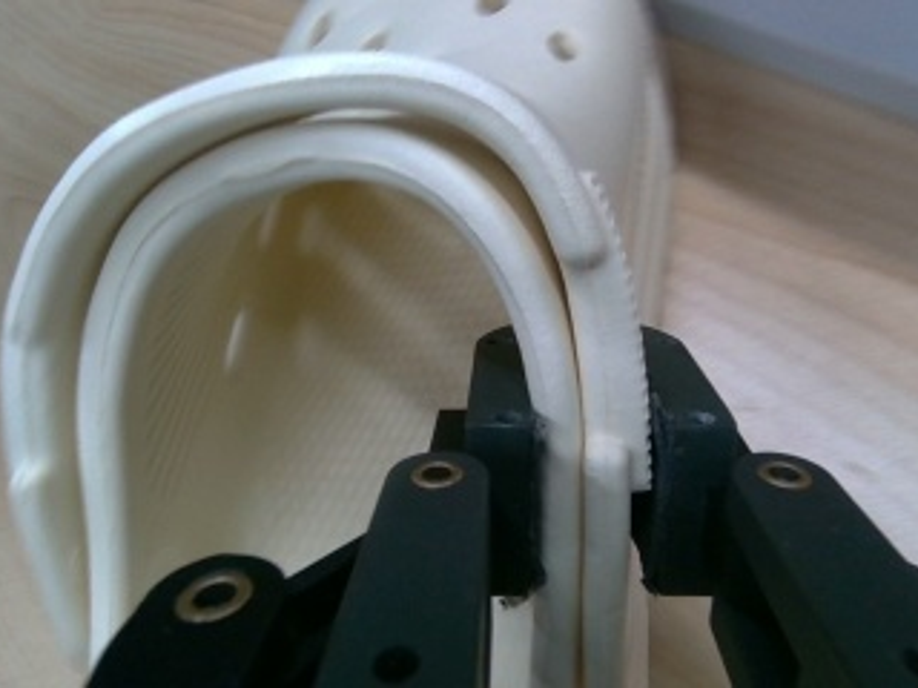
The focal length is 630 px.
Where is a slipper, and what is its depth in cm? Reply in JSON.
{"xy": [253, 391], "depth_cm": 16.6}
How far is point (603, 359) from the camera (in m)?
0.079
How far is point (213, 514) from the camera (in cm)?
14.7
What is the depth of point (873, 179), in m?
0.156
